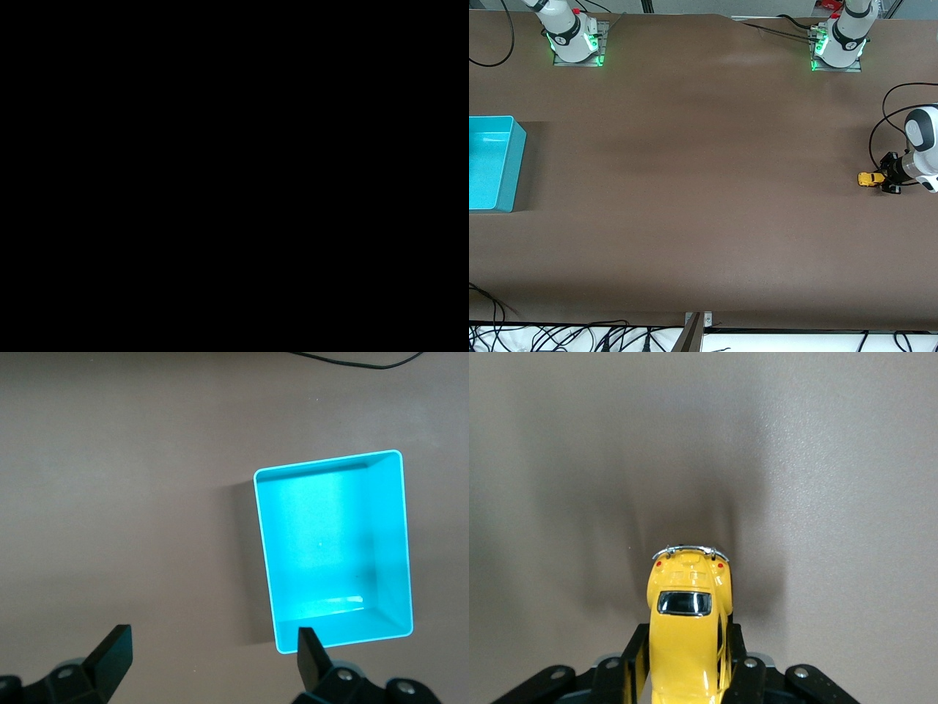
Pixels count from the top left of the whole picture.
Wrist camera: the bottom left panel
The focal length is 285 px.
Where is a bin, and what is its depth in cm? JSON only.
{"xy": [330, 551], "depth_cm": 58.2}
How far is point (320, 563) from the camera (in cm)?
58.4
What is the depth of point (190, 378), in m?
0.540
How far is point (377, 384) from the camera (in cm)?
54.6
